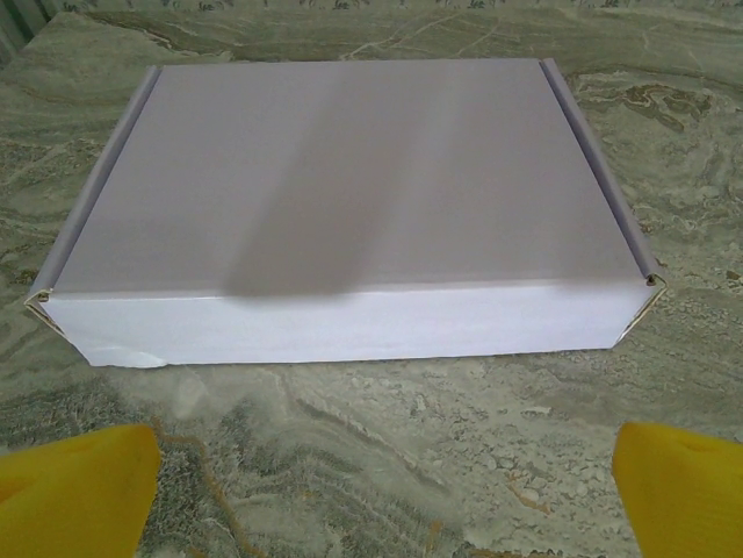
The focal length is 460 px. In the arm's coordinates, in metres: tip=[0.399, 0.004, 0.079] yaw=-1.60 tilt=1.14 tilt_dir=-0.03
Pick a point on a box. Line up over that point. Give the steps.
Box: at (303, 212)
Where the gripper would land: (382, 520)
Gap right in the picture: about -0.029 m
Gap up in the picture: about 0.089 m
Picture right, in the arm's axes = (cos(yaw), sin(yaw)) = (cos(-1.60), sin(-1.60)) = (-0.029, -1.000)
Picture up, in the arm's axes = (-sin(yaw), cos(yaw)) = (1.000, -0.029)
Move = gap right * picture right + gap up * picture up = -0.029 * (-0.029, -1.000) + 0.089 * (1.000, -0.029) = (0.090, 0.026) m
Target = tip + move = (0.399, 0.004) + (0.090, 0.026) = (0.489, 0.030) m
Distance to move = sqrt(0.090^2 + 0.026^2) = 0.094 m
Lined up already (within 0.02 m)? 0.094 >= 0.02, so no
